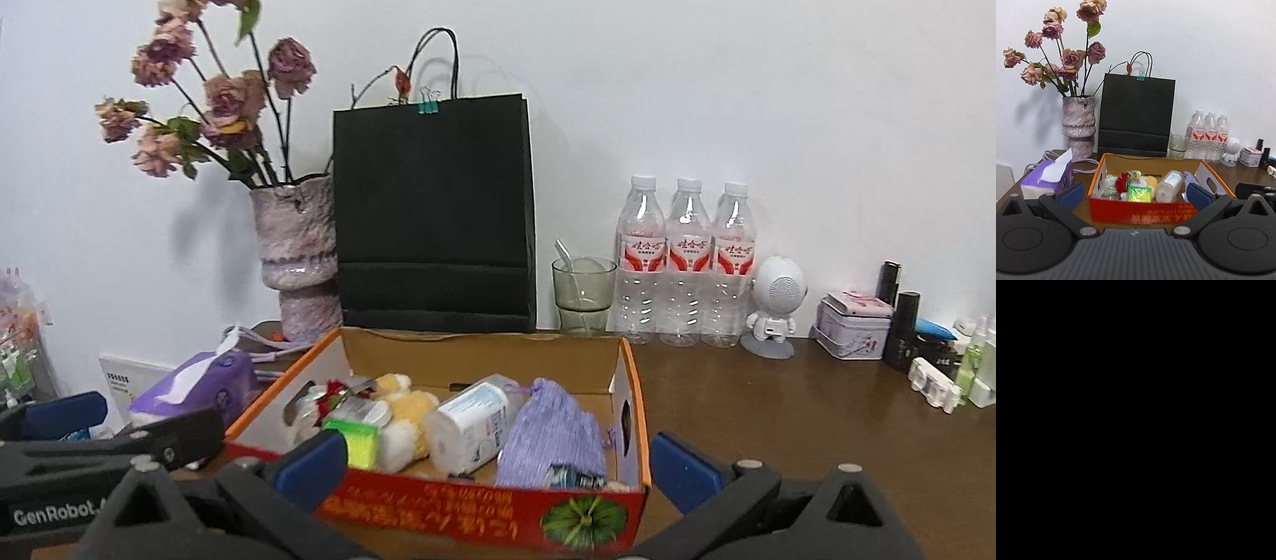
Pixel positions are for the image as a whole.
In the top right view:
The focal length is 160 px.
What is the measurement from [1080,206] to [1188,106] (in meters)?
0.554

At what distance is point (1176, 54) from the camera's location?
0.581m

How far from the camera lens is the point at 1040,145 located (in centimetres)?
68.5

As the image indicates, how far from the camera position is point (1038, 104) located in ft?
2.069

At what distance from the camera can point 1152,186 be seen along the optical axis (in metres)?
0.372

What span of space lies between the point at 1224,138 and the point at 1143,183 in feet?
1.552

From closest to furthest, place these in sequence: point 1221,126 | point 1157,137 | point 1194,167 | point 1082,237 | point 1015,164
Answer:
point 1082,237, point 1194,167, point 1157,137, point 1221,126, point 1015,164

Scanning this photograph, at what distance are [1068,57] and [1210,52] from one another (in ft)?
1.860

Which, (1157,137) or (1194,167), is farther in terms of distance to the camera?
(1157,137)

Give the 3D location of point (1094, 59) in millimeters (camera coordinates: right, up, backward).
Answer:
(-126, 246, -437)

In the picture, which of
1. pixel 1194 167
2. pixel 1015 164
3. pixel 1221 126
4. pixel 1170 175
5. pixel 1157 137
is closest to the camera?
pixel 1170 175

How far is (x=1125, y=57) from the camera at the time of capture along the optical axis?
583 millimetres

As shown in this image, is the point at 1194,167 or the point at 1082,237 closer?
the point at 1082,237

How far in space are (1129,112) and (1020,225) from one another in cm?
51.4

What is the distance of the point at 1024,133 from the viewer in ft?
2.184

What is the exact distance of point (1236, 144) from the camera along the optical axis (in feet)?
2.043

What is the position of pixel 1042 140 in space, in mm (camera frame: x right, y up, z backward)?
(-445, 1, -678)

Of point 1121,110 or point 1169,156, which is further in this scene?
point 1169,156

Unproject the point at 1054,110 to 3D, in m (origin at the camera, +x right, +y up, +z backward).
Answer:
(-0.360, 0.130, -0.641)

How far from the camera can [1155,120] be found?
548mm

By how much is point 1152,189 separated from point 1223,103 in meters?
0.531

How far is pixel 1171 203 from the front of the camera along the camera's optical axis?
28.5cm

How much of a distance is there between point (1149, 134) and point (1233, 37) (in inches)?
24.57
